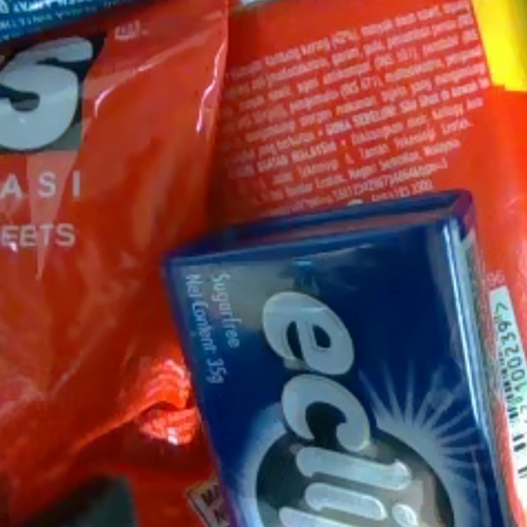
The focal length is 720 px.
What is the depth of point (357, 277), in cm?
8.2
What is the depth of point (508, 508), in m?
0.090
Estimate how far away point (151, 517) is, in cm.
10.2
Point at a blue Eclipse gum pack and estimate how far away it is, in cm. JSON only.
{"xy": [322, 300], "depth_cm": 8.3}
